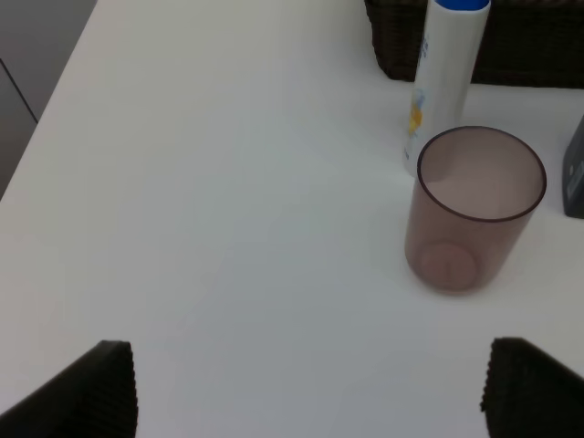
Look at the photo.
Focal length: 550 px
**Question:** How far into the scene is the point at (97,178), counting from the camera (mm)? No need to be exact. Number only.
**Answer:** 460

**Question:** How far into the scene is the point at (565,204), counting from the camera (mm)? No need to be exact. Number only.
**Answer:** 412

**Question:** How far into the scene is the point at (51,155), counting from the camera (mm)? No need to be exact. Number only.
**Answer:** 477

**Question:** How far into the scene is the point at (362,40), counting from the camera (mm)? No need to be exact. Number only.
**Answer:** 548

